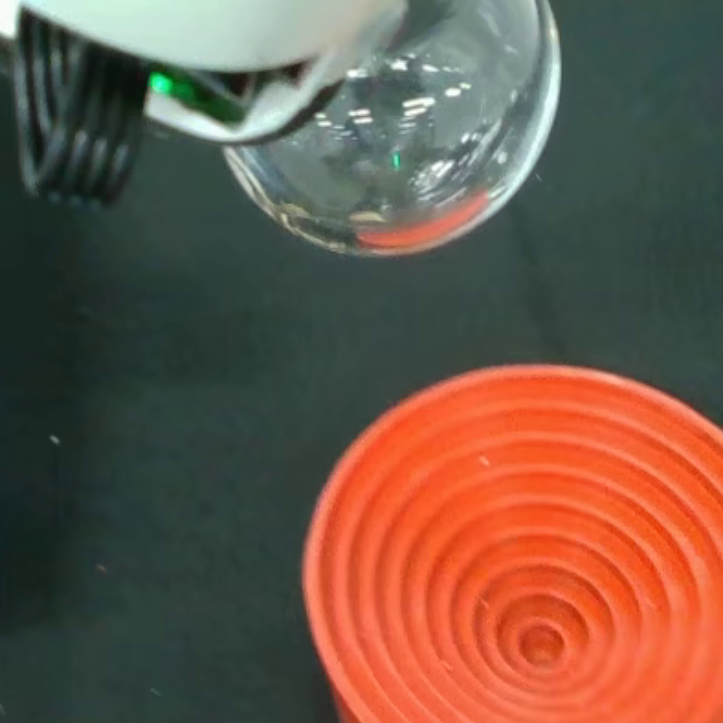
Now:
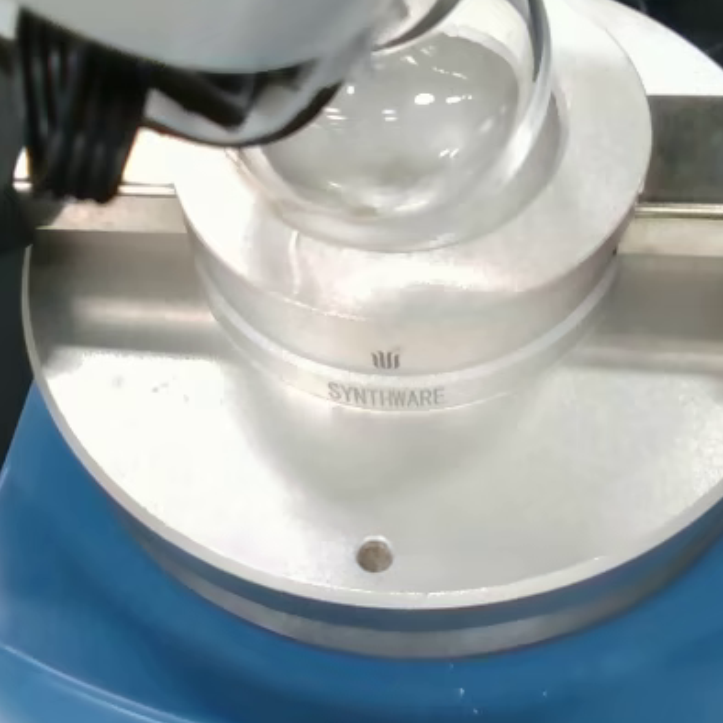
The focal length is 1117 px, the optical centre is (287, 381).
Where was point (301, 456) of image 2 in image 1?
out of view
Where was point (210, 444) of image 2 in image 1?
out of view
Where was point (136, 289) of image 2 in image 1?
out of view
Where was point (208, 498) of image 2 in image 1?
out of view
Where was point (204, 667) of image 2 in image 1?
out of view
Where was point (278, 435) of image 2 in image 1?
out of view
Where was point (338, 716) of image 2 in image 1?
out of view
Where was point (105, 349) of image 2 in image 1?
out of view
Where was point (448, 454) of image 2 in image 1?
out of view
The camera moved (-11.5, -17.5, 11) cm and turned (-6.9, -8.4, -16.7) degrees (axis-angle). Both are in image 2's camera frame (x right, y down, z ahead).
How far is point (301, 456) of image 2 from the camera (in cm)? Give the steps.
Same point in image 1: out of view, so can't triangulate
Depth by eye ~ 19.1 cm
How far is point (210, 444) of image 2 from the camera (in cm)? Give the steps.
Same point in image 1: out of view, so can't triangulate
Depth by eye ~ 19.4 cm
